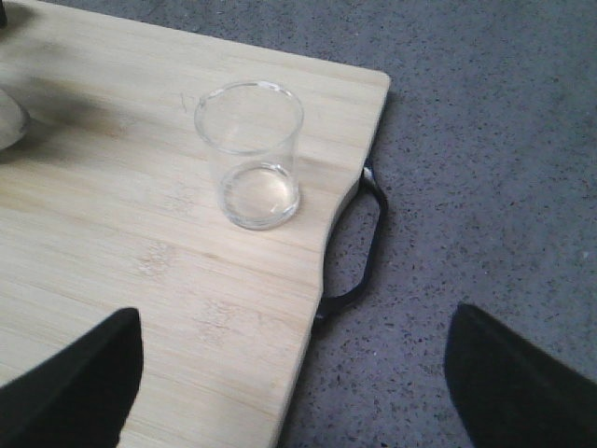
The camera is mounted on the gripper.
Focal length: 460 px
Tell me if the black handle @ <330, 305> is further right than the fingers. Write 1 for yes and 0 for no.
1

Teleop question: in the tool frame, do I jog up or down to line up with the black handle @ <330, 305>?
Down.

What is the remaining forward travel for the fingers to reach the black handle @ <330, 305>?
9.2 cm.

